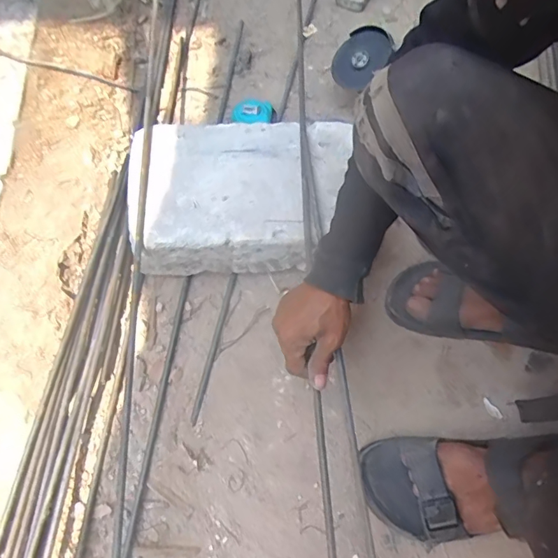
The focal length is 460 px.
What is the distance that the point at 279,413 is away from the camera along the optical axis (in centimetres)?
60.0

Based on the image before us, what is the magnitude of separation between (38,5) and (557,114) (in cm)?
97.0

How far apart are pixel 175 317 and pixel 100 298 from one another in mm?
109

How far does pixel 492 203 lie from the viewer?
0.35 m

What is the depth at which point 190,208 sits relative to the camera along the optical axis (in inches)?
23.64

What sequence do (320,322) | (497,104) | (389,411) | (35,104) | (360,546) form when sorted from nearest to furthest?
(497,104), (320,322), (360,546), (389,411), (35,104)

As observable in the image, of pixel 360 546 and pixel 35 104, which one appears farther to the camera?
pixel 35 104

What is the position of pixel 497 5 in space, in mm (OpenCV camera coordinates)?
(154, -193, 324)

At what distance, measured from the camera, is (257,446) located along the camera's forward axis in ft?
1.91

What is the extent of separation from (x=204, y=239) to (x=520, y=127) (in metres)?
0.38

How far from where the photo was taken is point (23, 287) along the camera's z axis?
619mm

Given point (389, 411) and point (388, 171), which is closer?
point (388, 171)

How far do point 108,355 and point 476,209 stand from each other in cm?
49.1

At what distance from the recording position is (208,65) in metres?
0.86

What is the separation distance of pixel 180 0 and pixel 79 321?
707 mm

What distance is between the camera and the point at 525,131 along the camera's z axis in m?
0.34

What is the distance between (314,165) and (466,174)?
0.31 m

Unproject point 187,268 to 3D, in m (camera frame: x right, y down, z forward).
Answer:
(-0.128, -0.015, 0.644)

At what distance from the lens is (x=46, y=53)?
82.4cm

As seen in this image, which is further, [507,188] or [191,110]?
[191,110]

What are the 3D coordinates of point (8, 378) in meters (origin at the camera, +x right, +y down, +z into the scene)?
(-0.335, 0.123, 0.569)

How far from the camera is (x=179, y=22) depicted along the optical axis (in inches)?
35.95

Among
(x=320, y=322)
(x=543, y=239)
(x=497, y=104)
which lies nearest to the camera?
(x=497, y=104)
